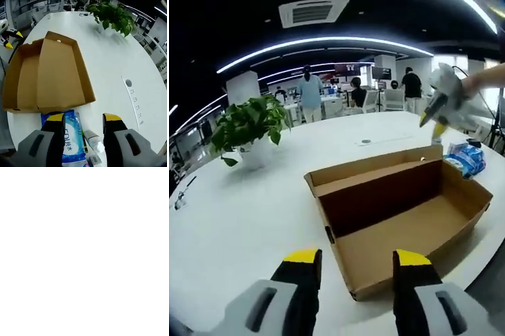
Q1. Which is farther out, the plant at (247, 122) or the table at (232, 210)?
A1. The plant.

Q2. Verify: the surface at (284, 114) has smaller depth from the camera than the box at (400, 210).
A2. No.

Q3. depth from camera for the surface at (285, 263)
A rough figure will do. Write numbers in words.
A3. Eight centimetres.

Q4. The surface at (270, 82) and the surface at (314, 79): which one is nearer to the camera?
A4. The surface at (314, 79).

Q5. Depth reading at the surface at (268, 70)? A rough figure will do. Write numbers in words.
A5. Four hundred sixty-eight centimetres.

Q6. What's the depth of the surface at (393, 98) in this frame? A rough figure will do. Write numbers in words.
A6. Two hundred eighty-nine centimetres.

